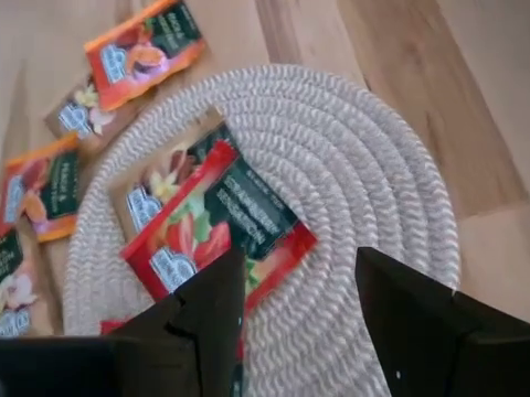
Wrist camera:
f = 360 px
**Question:** Robot, how far are your fingertips from the red-and-green tea sachet at (220,229)?
**Answer:** approx. 60 millimeters

**Question:** find the forward offset of the paler beige sachet at (169,174) from the fingertips along the gripper's axis
**Answer:** approx. 78 millimeters

**Question:** Lateral offset, tool tip to the paler beige sachet at (169,174)?
**Answer:** left 63 millimeters

**Question:** In the eye-in-hand camera, how far vertically is the paler beige sachet at (169,174) from the gripper's approach line?
**Answer:** up 3 millimeters

